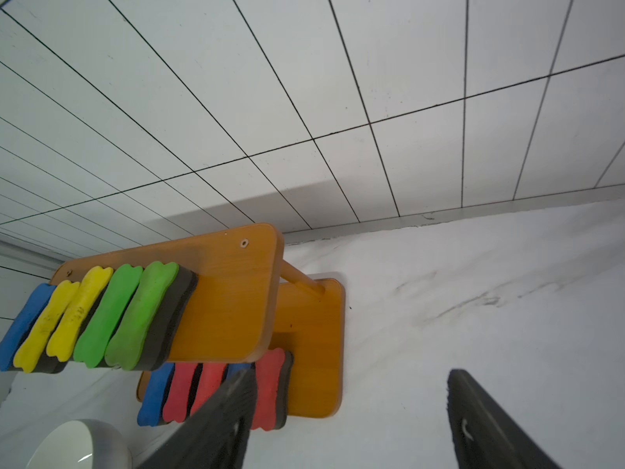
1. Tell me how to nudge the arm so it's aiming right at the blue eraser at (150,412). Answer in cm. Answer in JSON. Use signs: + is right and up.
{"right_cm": -21.4, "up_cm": -19.5}
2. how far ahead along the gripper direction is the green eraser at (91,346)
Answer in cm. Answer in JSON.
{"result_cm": 8.1}
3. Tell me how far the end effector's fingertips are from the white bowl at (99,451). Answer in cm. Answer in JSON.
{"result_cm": 38.4}
